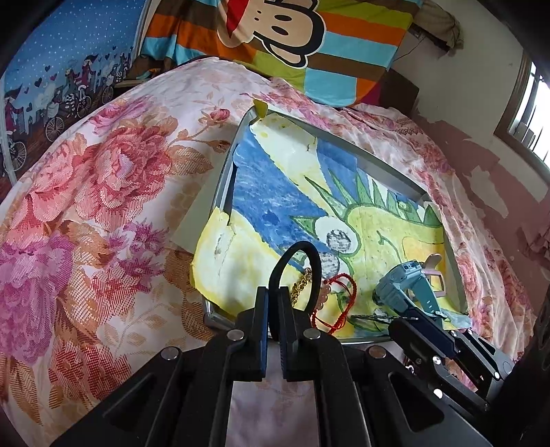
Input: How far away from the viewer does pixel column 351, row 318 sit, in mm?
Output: 161 mm
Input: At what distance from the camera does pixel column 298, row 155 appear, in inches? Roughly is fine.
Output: 10 in
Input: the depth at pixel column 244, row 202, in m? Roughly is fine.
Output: 0.17 m
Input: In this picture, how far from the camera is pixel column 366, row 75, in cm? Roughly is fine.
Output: 86 cm
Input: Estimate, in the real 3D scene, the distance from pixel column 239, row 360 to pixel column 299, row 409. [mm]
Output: 88 mm
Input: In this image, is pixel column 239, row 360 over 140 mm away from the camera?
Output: no
